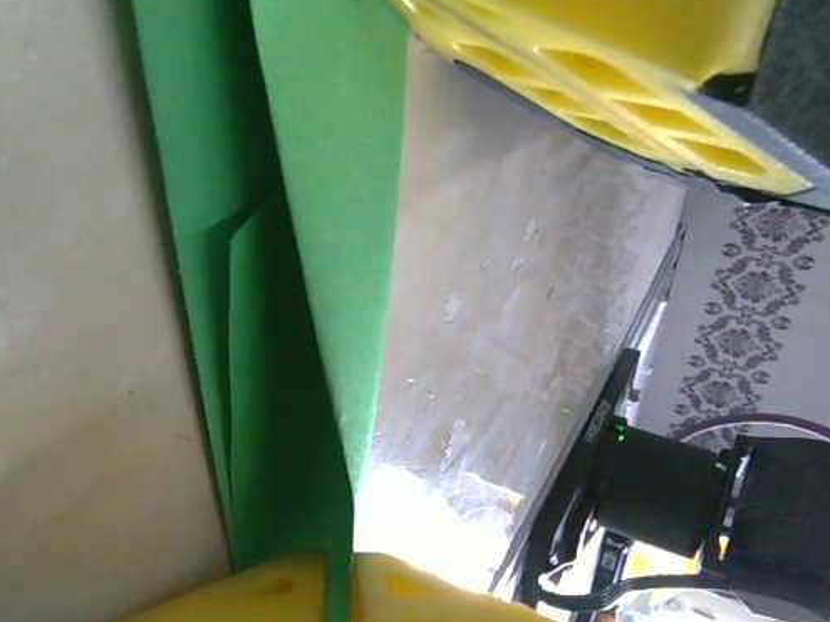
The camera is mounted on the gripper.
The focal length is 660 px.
what in-plane offset gets the end effector aligned with the green sheet located at (272, 51) in the wrist cam view
(in inches)
=> left 0.3 in, up 2.7 in
Checking: how far is the green sheet located at (272, 51) from my camera right now? (in inches)
=> 2.3 in
